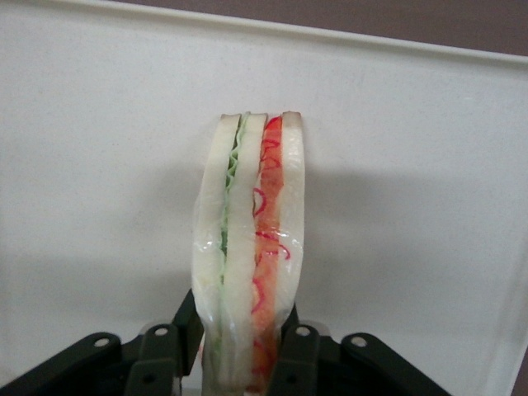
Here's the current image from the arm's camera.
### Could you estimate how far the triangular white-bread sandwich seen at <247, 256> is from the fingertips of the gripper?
Around 4.6 centimetres

